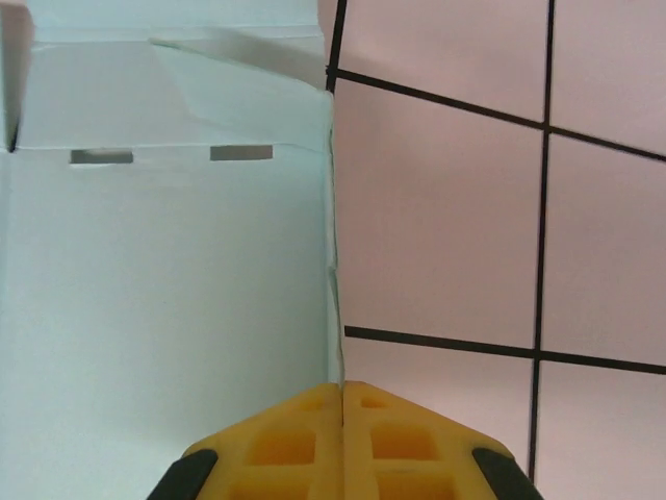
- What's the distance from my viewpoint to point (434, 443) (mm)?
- 66 millimetres
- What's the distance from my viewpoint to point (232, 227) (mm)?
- 144 millimetres
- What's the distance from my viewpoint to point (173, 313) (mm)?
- 136 millimetres
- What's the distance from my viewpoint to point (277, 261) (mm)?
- 146 millimetres
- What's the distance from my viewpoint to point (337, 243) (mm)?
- 155 millimetres
